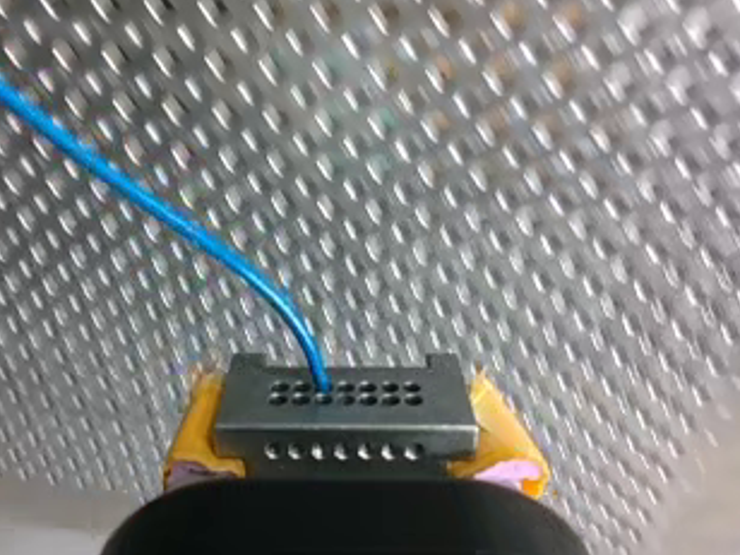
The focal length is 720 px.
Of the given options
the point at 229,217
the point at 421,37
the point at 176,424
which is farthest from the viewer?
the point at 176,424

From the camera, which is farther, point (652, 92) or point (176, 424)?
point (176, 424)

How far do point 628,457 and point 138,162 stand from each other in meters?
0.28

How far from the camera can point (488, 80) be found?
0.841ft

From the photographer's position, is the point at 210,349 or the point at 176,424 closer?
the point at 210,349

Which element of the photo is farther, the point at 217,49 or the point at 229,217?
the point at 229,217

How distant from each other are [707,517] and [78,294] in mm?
349

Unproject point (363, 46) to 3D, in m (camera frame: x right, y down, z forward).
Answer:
(-0.002, -0.080, 0.255)

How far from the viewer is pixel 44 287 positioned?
351 millimetres

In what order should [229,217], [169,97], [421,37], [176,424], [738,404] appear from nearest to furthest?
[421,37]
[169,97]
[229,217]
[738,404]
[176,424]

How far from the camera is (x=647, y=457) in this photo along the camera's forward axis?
37.1 centimetres

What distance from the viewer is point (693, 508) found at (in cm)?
39.2

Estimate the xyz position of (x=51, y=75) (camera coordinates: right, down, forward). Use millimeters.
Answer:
(-123, -78, 278)

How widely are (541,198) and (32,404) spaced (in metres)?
0.31

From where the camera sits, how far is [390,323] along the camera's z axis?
33.6cm

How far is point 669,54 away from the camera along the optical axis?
0.798ft

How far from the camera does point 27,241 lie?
0.33 metres

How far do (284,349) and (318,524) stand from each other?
0.28 metres

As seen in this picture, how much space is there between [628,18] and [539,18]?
0.090 feet

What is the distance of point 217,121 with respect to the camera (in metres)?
0.28

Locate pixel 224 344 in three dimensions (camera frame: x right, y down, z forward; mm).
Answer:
(-73, 34, 361)

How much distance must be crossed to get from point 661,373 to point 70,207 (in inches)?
10.82

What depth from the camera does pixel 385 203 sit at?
29.6cm
